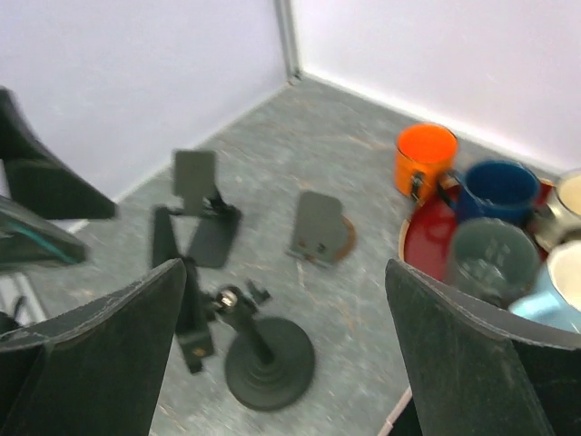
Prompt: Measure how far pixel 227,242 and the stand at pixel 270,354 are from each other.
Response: Roughly 20.7 cm

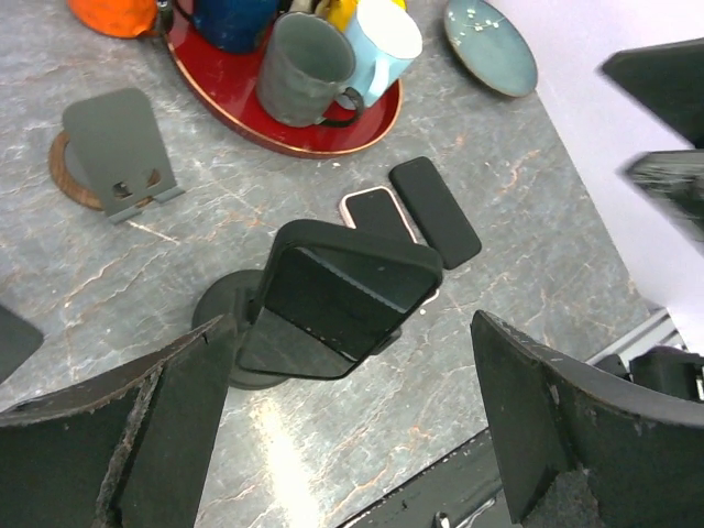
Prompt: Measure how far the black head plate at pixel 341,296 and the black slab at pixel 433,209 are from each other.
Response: Roughly 38.4 cm

